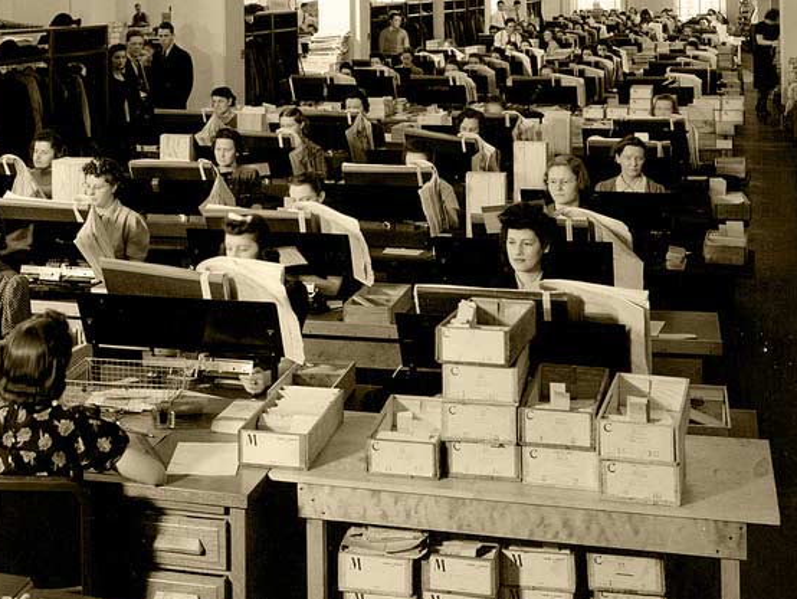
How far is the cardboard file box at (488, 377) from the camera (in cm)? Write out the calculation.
Edges: (441, 377), (527, 375)
True span ≈ 21.9 cm
Span in pixels = √((527 − 441)² + (377 − 375)²) = 86 px
Focal length ≈ 1470 px
Distance from the camera = focal length × true span ÷ span in pixels = 1470 × 21.9 ÷ 86 = 374.3 cm
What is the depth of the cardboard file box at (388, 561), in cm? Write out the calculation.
Edges: (337, 554), (425, 554)
True span ≈ 22.6 cm
Span in pixels = 425 − 337 = 88 px
Distance from the camera = focal length × true span ÷ span in pixels = 1470 × 22.6 ÷ 88 = 377.5 cm
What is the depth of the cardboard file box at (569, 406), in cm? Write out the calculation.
Edges: (521, 406), (599, 406)
True span ≈ 19.7 cm
Span in pixels = 599 − 521 = 78 px
Distance from the camera = focal length × true span ÷ span in pixels = 1470 × 19.7 ÷ 78 = 371.3 cm
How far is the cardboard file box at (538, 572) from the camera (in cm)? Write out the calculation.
Edges: (501, 565), (576, 571)
True span ≈ 19.0 cm
Span in pixels = √((576 − 501)² + (571 − 565)²) = 75 px
Distance from the camera = focal length × true span ÷ span in pixels = 1470 × 19.0 ÷ 75 = 372.4 cm
